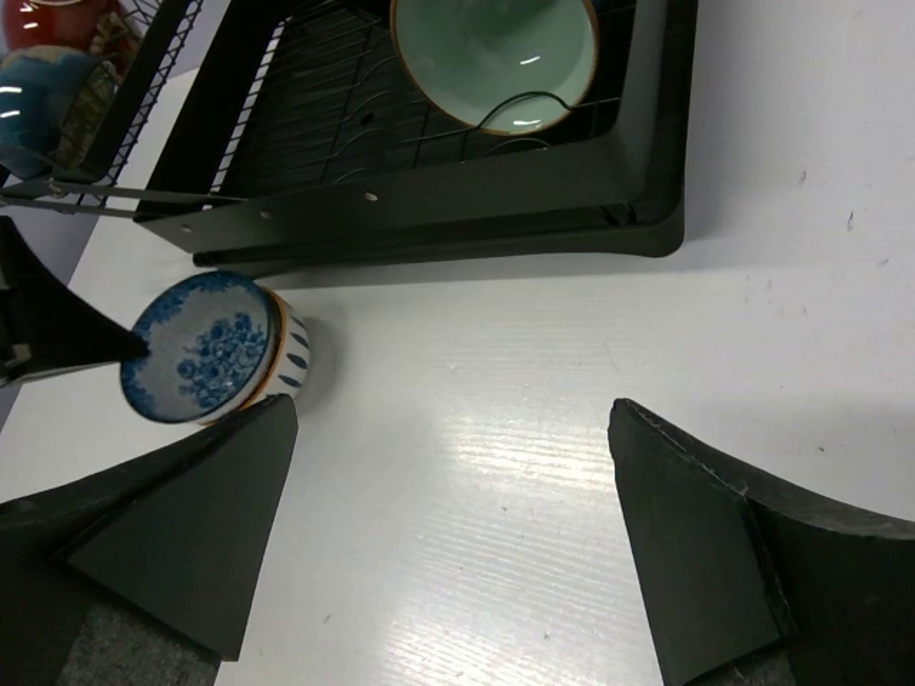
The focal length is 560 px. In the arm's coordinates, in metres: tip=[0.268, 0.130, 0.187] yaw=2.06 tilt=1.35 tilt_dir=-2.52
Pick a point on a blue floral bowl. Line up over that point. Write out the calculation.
Blue floral bowl: at (208, 335)
Where the gripper would land: (634, 508)
Gap right in the image ≈ -0.296 m
Gap up in the image ≈ 0.142 m
Image right, in the arm's axes = (cos(yaw), sin(yaw)) = (cos(2.06), sin(2.06)) = (-0.470, 0.883)
Image up, in the arm's axes = (-sin(yaw), cos(yaw)) = (-0.883, -0.470)
Move = gap right × image right + gap up × image up = -0.296 × (-0.470, 0.883) + 0.142 × (-0.883, -0.470) = (0.014, -0.328) m
Target = tip + move = (0.268, 0.130) + (0.014, -0.328) = (0.282, -0.198) m
Length of the move = √(0.014² + (-0.328)²) = 0.328 m
Lined up to begin with (within 0.02 m)? 0.328 ≥ 0.02, so no
